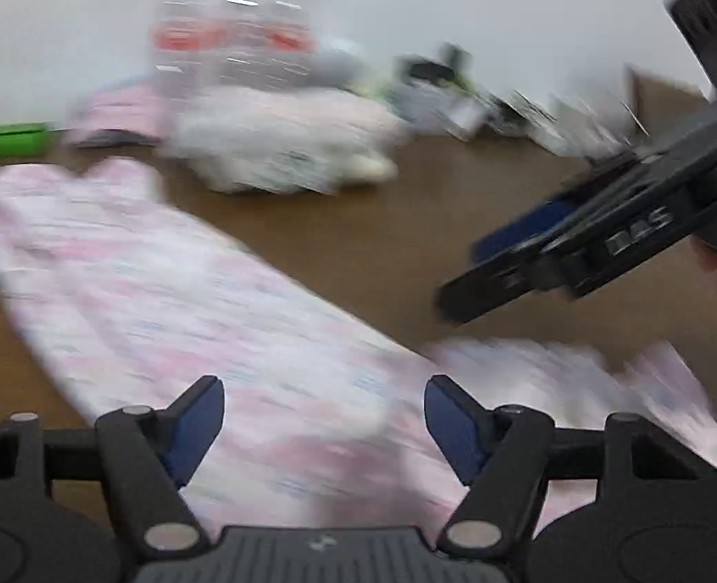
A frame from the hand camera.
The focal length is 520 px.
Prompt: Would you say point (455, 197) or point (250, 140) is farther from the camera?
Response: Point (455, 197) is farther.

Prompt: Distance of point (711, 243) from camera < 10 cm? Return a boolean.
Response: False

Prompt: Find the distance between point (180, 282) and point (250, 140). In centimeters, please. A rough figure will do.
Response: roughly 17 cm

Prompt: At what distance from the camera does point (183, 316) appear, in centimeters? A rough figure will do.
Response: Depth: 30 cm.

